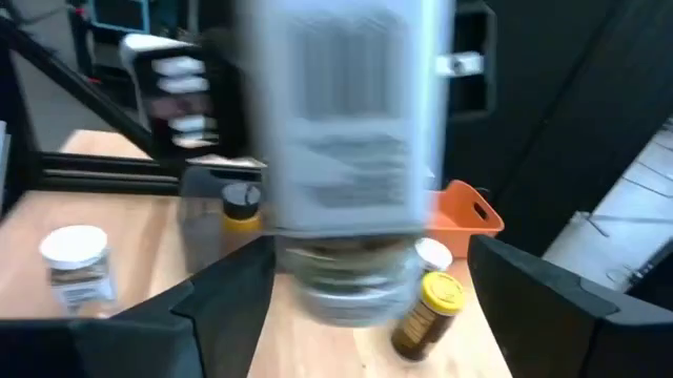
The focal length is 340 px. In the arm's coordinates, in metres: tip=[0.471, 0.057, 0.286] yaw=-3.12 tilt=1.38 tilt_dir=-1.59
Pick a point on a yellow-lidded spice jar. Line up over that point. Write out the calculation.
Yellow-lidded spice jar: at (419, 331)
Spot straight below the gripper: (371, 248)
Error right in the picture ≈ 0.123 m
Error up in the picture ≈ 0.155 m, ignoring height (the point only appears below the landing spot because of the viewpoint)
Picture right, in the arm's axes = (cos(yaw), sin(yaw)) = (cos(-3.12), sin(-3.12)) = (-1.000, -0.022)
Picture up, in the arm's axes = (-sin(yaw), cos(yaw)) = (0.022, -1.000)
Move = error right · picture right + error up · picture up = 0.123 · (-1.000, -0.022) + 0.155 · (0.022, -1.000) = (-0.120, -0.158) m
Target = tip + move = (0.471, 0.057) + (-0.120, -0.158) = (0.351, -0.101) m
Length of the move = √((-0.120)² + (-0.158)²) = 0.198 m
Already lined up (within 0.02 m)? 0.198 ≥ 0.02, so no
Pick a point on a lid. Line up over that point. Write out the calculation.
Lid: at (74, 247)
Spot straight below the gripper: (371, 248)
Error right in the picture ≈ -0.218 m
Error up in the picture ≈ 0.143 m
Picture right, in the arm's axes = (cos(yaw), sin(yaw)) = (cos(-3.12), sin(-3.12)) = (-1.000, -0.022)
Picture up, in the arm's axes = (-sin(yaw), cos(yaw)) = (0.022, -1.000)
Move = error right · picture right + error up · picture up = -0.218 · (-1.000, -0.022) + 0.143 · (0.022, -1.000) = (0.221, -0.138) m
Target = tip + move = (0.471, 0.057) + (0.221, -0.138) = (0.692, -0.081) m
Length of the move = √(0.221² + (-0.138)²) = 0.261 m
Already lined up (within 0.02 m)? 0.261 ≥ 0.02, so no
